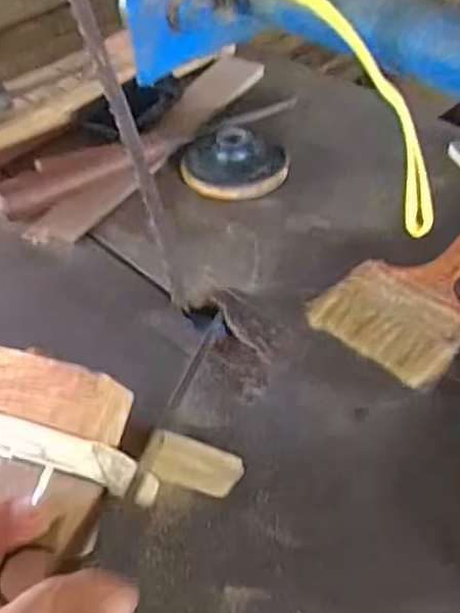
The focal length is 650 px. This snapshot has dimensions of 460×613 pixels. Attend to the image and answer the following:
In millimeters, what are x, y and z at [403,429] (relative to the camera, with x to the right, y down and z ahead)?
(102, 73, 379)

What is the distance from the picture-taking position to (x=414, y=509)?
345 mm

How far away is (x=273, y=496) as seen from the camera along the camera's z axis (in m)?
0.354

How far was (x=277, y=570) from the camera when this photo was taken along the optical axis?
32.6 cm

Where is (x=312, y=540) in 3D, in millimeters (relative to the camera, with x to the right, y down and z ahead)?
(43, 123, 336)

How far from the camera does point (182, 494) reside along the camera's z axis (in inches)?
14.17

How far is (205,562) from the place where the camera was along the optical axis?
32.9 centimetres

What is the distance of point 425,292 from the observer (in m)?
0.434

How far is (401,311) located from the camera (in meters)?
0.425

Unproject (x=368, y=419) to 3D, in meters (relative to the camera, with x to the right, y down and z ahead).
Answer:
(0.083, 0.068, 0.386)

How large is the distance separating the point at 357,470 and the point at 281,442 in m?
0.046

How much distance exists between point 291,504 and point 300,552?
0.087 ft

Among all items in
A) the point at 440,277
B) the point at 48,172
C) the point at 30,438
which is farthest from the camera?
the point at 48,172

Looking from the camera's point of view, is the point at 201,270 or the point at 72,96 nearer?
the point at 201,270

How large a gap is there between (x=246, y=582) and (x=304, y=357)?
0.479 ft

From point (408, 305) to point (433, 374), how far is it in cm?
5.3

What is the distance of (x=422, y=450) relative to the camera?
369mm

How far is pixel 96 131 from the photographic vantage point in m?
0.572

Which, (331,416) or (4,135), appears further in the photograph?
(4,135)

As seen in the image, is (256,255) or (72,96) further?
(72,96)

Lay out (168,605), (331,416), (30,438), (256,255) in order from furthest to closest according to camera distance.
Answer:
(256,255) → (331,416) → (168,605) → (30,438)

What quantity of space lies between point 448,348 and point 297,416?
105mm

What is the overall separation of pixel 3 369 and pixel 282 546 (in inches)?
7.02
